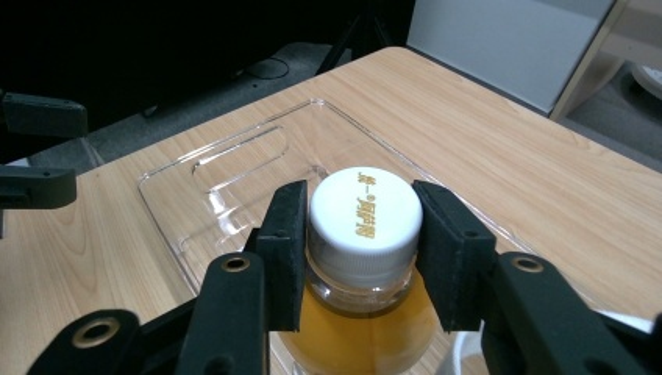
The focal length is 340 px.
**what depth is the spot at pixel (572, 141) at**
0.367 meters.

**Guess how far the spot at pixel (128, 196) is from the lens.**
0.316 meters.

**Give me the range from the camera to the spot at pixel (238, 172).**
0.337 meters.

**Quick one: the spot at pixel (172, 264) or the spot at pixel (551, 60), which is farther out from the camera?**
The spot at pixel (551, 60).

